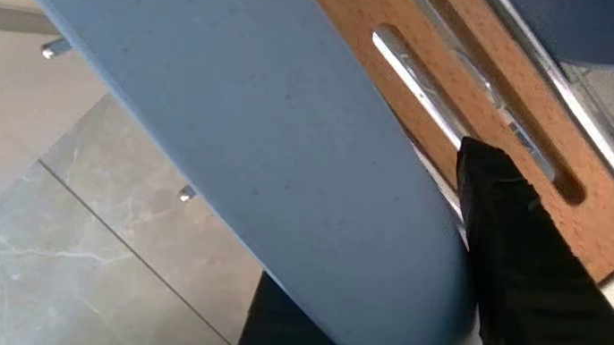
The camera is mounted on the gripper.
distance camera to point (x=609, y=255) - 15.7 cm
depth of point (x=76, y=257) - 82.9 cm
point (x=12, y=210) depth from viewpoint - 81.8 cm
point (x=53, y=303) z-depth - 84.9 cm
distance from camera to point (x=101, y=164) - 79.1 cm
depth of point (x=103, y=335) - 85.3 cm
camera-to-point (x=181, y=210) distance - 80.1 cm
